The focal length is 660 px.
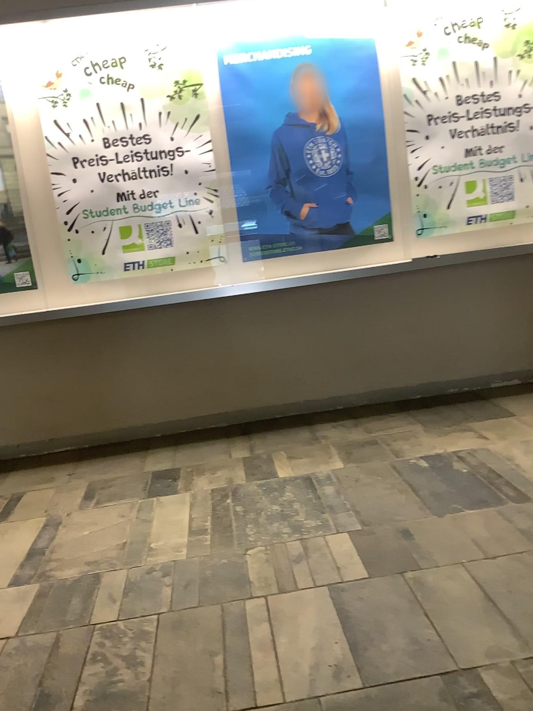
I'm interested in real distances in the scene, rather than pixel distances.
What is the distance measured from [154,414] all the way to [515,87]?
2.63 metres

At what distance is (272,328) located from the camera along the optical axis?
3.64m

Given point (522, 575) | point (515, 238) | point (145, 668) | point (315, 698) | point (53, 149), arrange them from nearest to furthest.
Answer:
1. point (315, 698)
2. point (145, 668)
3. point (522, 575)
4. point (53, 149)
5. point (515, 238)

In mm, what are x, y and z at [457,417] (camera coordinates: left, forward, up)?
(-956, 3321, -312)

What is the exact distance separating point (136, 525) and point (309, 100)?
2288 mm

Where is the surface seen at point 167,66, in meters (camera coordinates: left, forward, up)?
(0.51, 3.30, 1.47)

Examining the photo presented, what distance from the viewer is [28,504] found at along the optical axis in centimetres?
285

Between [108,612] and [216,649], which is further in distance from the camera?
[108,612]

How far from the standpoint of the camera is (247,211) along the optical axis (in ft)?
11.4

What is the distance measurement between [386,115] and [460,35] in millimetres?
562

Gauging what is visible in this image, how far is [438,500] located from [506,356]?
168 centimetres

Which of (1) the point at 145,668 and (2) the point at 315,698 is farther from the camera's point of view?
(1) the point at 145,668

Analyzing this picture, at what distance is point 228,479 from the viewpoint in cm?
288

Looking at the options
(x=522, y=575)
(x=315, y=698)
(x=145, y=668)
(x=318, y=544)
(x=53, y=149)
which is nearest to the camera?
(x=315, y=698)

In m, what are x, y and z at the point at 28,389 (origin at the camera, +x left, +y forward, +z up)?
(1.29, 3.55, -0.19)

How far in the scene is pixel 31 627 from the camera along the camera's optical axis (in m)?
1.90

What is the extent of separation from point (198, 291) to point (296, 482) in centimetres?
120

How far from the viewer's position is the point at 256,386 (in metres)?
3.69

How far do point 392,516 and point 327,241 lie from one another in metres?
1.70

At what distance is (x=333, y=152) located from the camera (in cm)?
346

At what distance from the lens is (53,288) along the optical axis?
3424 millimetres

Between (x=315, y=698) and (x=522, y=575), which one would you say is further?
(x=522, y=575)

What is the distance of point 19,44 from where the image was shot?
3.20 meters
